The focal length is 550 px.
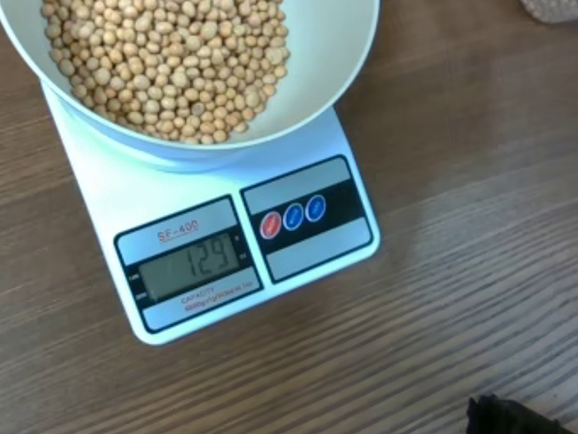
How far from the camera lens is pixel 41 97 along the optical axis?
0.976ft

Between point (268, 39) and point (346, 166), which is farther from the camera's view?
point (346, 166)

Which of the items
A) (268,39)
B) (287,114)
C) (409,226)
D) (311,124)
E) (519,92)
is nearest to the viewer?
(287,114)

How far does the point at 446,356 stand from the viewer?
0.345 metres

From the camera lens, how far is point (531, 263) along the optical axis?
37.6cm

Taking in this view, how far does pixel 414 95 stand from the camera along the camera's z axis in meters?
0.373

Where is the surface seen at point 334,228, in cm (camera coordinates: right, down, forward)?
(2.5, 0.6, 32.0)

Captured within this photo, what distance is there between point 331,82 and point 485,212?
6.80 inches

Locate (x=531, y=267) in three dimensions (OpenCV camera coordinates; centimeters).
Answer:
(15.6, 3.3, 37.6)

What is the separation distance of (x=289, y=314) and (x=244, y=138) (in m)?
0.108

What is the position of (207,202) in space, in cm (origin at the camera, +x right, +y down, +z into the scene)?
(-4.4, -0.8, 29.5)

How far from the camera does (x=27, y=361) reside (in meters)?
0.271

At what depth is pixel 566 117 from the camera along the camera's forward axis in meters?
0.408

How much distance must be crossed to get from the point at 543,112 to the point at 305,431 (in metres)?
0.271

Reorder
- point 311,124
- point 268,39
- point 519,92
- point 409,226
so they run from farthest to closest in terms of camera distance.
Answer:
1. point 519,92
2. point 409,226
3. point 311,124
4. point 268,39

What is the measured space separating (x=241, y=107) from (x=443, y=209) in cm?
15.5

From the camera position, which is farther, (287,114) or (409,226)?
(409,226)

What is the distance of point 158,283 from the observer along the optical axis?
11.19 inches

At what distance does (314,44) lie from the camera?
0.285 meters

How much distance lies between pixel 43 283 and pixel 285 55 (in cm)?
17.8

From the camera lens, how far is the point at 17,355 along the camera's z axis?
0.886ft

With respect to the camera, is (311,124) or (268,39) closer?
(268,39)

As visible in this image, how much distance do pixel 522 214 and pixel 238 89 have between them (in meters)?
0.215
